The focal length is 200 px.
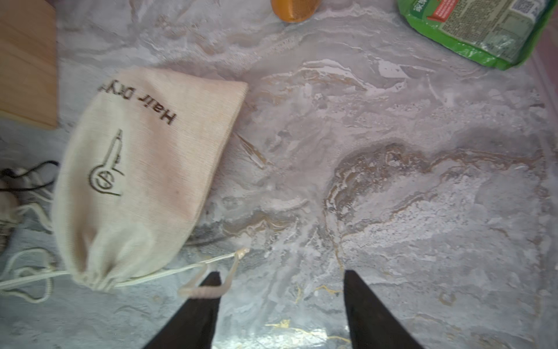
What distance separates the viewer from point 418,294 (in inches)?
7.66

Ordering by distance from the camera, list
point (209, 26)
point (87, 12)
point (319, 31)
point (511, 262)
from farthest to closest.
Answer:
point (87, 12) → point (209, 26) → point (319, 31) → point (511, 262)

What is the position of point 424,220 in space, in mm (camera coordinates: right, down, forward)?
(152, 48, 204)

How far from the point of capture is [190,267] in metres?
0.226

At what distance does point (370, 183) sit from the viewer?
0.711ft

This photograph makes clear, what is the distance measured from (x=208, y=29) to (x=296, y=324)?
36.2 cm

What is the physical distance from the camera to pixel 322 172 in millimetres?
225

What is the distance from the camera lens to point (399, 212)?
20.8 cm

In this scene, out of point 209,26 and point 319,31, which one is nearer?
point 319,31

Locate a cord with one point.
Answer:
(200, 292)

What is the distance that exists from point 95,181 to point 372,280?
29.3 cm

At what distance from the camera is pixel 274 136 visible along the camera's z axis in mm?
238

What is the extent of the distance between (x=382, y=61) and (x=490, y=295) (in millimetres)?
252

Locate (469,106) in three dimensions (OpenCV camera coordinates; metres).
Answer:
(0.211, -0.067, 0.217)

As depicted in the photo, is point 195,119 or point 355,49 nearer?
point 195,119

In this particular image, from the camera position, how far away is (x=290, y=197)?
225 millimetres

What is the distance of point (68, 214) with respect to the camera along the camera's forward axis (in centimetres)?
17.6

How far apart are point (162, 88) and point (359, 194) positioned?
231 mm
